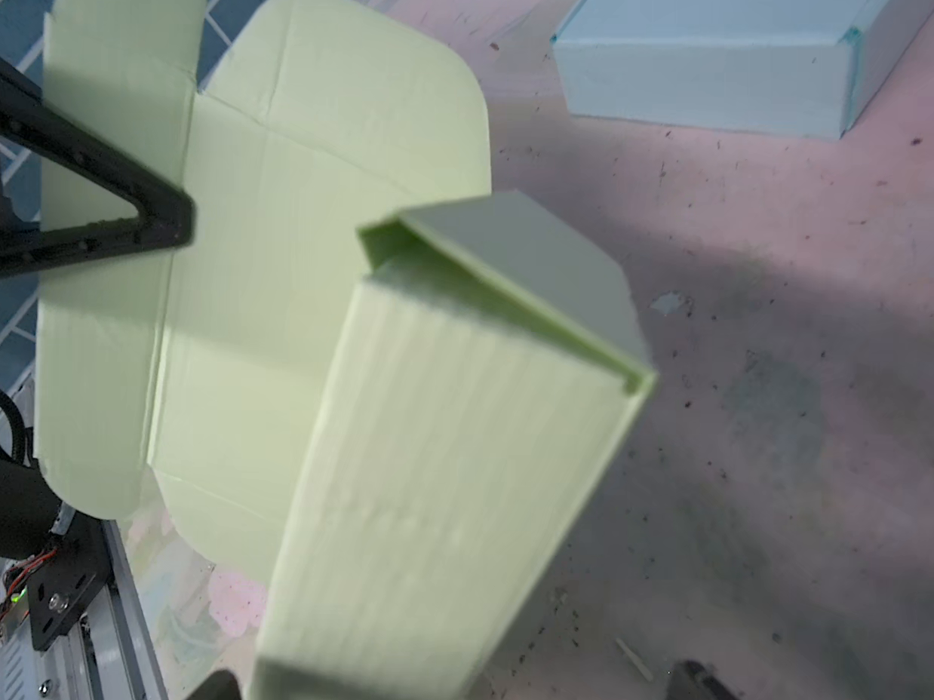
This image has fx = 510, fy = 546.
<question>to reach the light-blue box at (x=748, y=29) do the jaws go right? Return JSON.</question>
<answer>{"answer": true}</answer>
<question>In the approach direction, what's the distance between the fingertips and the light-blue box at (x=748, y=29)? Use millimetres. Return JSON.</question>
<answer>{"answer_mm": 195}</answer>
